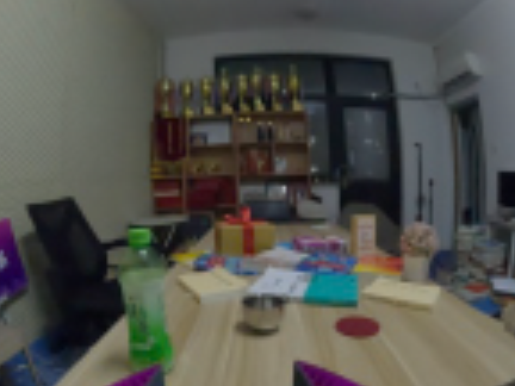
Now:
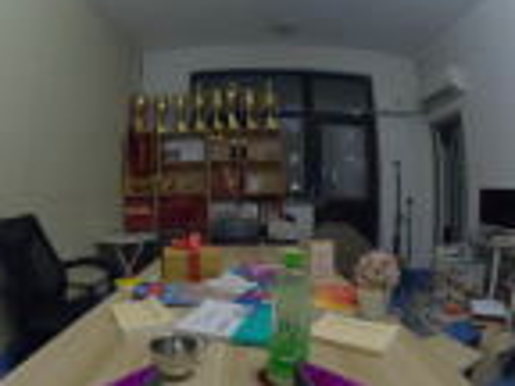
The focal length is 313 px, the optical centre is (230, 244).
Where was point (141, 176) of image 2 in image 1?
[169, 160]
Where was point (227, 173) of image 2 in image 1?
[254, 155]
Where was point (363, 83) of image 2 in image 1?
[383, 67]
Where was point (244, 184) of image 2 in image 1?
[273, 165]
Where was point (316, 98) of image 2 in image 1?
[338, 81]
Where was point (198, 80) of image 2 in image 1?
[222, 65]
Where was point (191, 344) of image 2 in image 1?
[278, 301]
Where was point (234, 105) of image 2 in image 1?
[259, 89]
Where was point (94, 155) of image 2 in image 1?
[124, 139]
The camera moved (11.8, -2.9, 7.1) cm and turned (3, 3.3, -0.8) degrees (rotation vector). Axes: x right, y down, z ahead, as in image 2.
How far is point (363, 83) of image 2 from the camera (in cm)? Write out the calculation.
Match in image 1: (383, 67)
Lens distortion: too large to triangulate
Estimated depth ≈ 335.5 cm
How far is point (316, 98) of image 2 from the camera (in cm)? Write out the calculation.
Match in image 1: (338, 81)
Lens distortion: too large to triangulate
Estimated depth ≈ 341.6 cm
